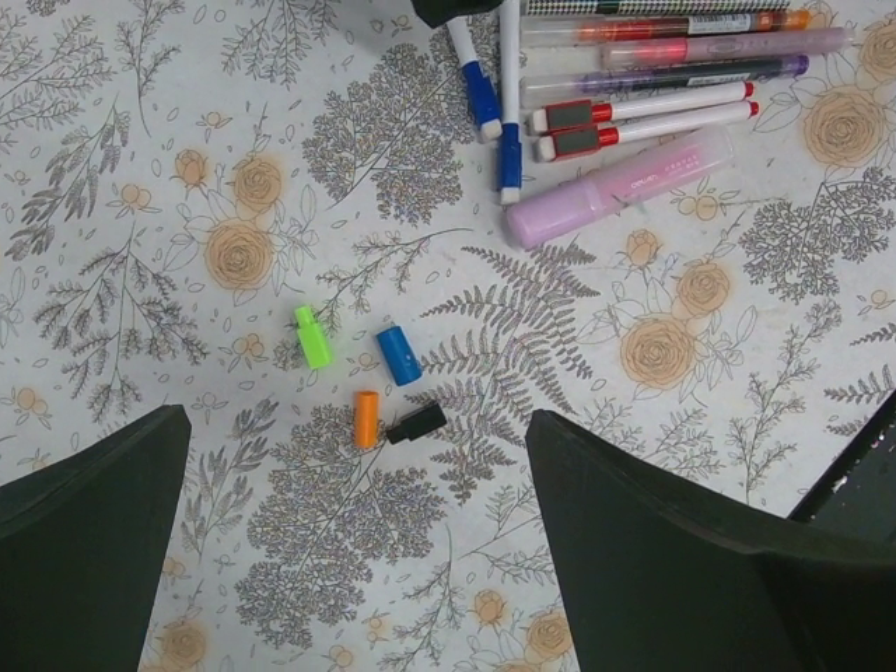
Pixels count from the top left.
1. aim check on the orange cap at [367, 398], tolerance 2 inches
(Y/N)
N
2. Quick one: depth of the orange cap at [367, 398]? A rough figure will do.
about 13 inches
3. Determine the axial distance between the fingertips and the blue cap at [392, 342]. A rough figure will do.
about 5 inches
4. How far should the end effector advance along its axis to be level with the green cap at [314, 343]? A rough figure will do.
about 5 inches
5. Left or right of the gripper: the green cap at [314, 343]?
left
